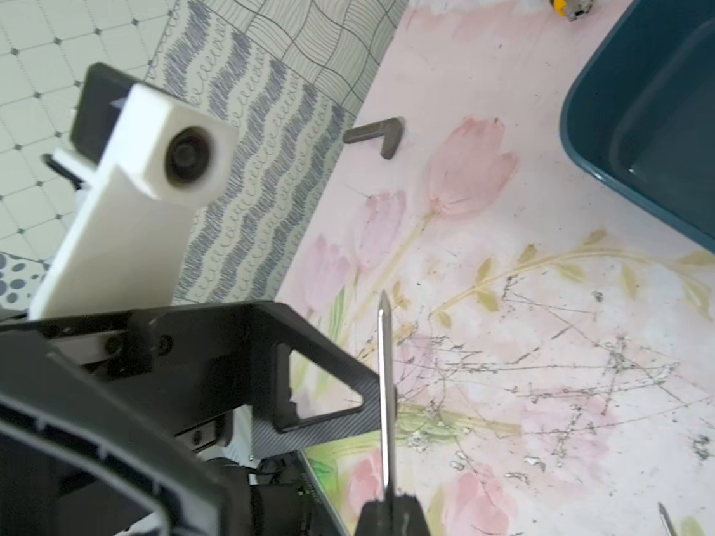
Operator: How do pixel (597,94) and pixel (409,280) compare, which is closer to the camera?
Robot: pixel (597,94)
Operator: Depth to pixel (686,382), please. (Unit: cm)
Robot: ~26.0 centimeters
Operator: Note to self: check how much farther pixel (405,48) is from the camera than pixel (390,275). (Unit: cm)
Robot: ~9.5 centimeters
